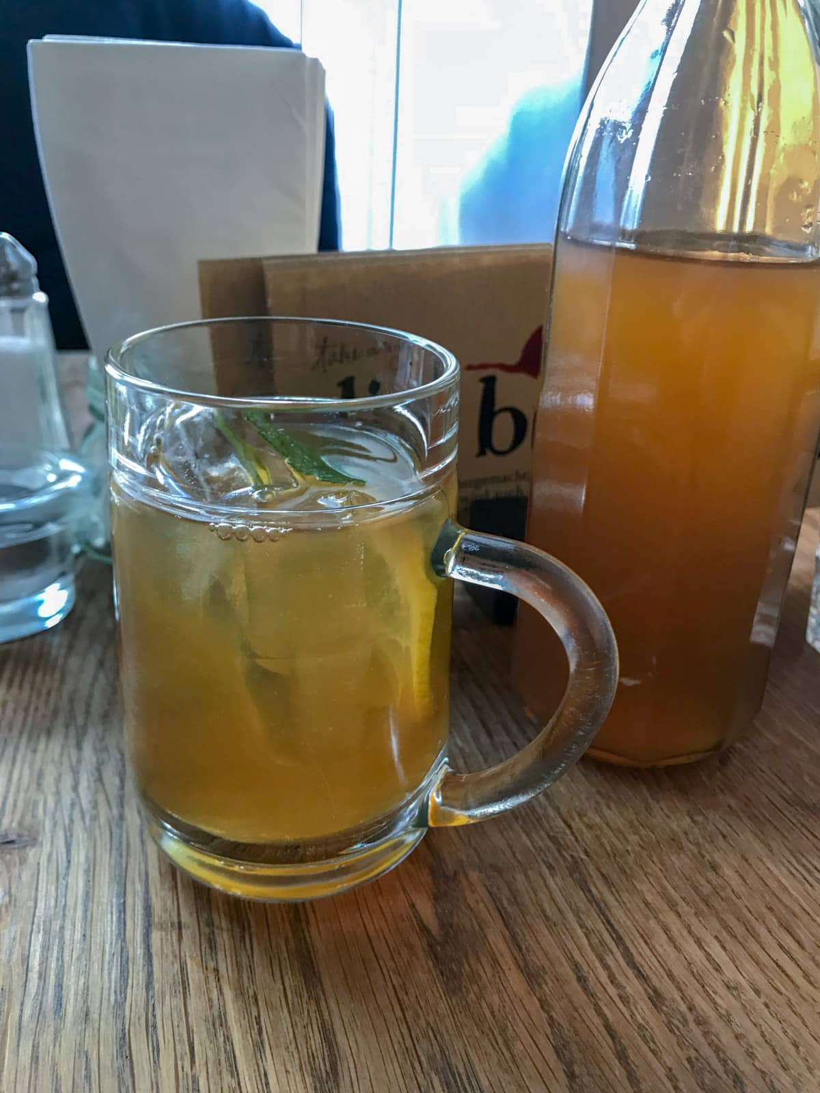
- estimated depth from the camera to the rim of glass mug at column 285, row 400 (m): 0.28
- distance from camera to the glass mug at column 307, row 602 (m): 0.28
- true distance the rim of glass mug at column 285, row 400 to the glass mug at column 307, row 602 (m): 0.04
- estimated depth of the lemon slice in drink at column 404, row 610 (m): 0.30
